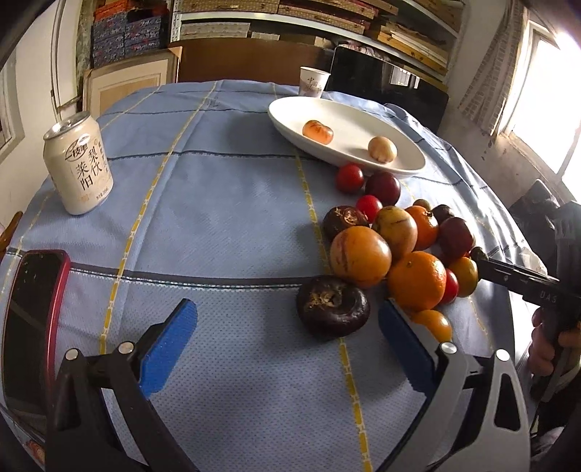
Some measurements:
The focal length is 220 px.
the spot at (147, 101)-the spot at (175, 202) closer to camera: The spot at (175, 202)
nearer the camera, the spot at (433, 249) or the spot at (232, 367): The spot at (232, 367)
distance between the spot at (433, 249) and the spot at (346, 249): 14 centimeters
